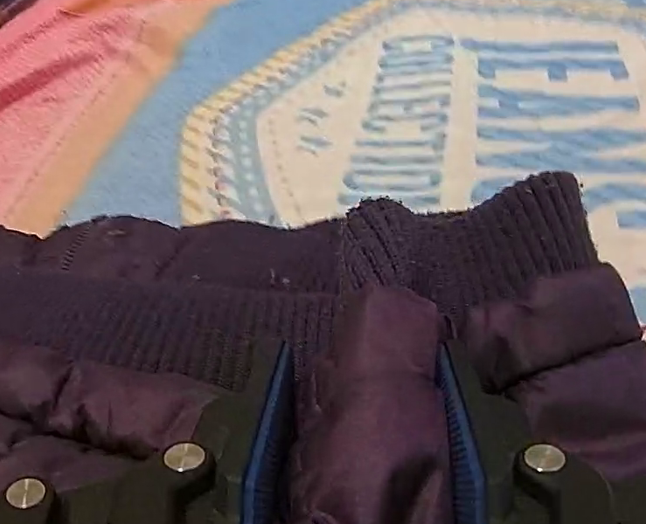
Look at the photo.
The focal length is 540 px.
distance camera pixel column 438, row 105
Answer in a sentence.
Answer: Pixel column 438, row 105 has a depth from the camera of 28.7 cm.
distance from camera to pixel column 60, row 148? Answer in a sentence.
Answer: The z-distance from the camera to pixel column 60, row 148 is 32.6 cm.
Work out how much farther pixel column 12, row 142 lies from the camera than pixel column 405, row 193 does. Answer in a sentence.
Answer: The extra depth of pixel column 12, row 142 over pixel column 405, row 193 is 10.1 cm.
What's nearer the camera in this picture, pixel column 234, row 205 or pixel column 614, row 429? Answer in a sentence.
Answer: Comparing pixel column 234, row 205 and pixel column 614, row 429, the smaller distance from the camera belongs to pixel column 614, row 429.
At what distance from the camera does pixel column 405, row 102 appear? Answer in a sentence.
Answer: Seen from the camera, pixel column 405, row 102 lies at a depth of 29.3 cm.
